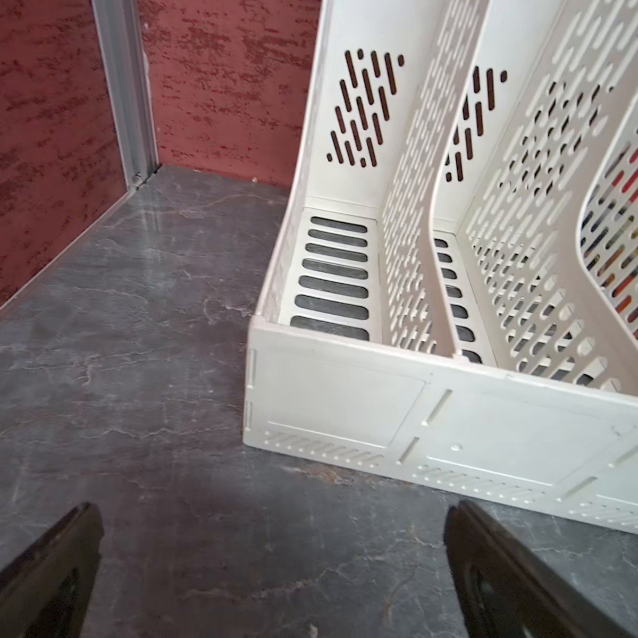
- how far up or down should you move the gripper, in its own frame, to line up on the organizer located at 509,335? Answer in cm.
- 3.3 cm down
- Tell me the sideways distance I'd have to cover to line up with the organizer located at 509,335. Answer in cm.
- 16.1 cm to the right
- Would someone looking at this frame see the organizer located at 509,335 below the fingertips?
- no
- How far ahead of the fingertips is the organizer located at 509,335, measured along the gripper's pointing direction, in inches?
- 5.9 in
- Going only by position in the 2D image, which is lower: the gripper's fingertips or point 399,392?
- the gripper's fingertips
